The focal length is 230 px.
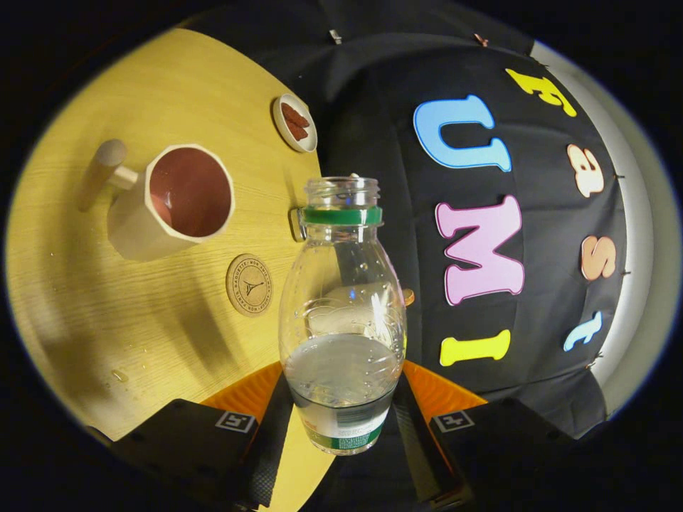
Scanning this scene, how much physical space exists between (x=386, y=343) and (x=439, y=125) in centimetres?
77.3

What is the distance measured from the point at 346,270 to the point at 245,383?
0.294ft

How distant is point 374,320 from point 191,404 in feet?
0.30

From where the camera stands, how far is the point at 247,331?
276mm

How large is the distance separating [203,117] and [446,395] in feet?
1.63

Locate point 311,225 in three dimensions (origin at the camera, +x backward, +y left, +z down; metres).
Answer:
(-0.090, 0.012, -0.014)

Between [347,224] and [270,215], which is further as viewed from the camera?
[270,215]

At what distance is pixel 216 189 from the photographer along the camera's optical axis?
171mm

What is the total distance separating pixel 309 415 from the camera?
0.317 feet

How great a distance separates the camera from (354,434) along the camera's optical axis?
9.4cm

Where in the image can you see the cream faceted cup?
[173,203]

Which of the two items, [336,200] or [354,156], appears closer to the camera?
[336,200]

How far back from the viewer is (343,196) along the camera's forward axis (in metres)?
0.08

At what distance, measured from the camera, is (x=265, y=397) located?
87mm

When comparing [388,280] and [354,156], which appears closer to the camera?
[388,280]

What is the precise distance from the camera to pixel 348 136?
26.32 inches

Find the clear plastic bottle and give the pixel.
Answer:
(343,313)

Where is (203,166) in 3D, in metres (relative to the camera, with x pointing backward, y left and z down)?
(-0.157, 0.115, -0.087)

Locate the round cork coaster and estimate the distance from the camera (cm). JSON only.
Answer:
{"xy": [248, 284], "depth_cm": 30.2}

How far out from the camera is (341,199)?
0.08m

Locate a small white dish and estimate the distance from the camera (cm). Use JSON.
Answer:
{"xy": [295, 123], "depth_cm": 56.5}

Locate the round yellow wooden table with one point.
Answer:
(99,313)
